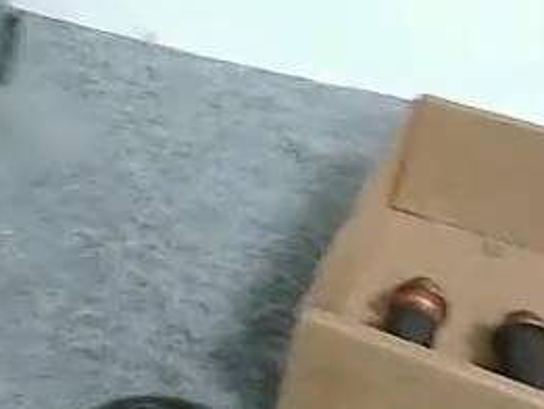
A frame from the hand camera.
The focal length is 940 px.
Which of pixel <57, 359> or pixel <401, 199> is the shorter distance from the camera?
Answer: pixel <57, 359>
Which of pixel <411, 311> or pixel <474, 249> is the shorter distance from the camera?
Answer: pixel <411, 311>
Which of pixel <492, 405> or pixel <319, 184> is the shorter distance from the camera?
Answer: pixel <492, 405>
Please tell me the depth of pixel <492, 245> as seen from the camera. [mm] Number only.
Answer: 382
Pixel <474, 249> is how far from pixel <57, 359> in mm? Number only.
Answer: 175
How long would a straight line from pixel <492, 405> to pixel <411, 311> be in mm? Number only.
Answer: 77
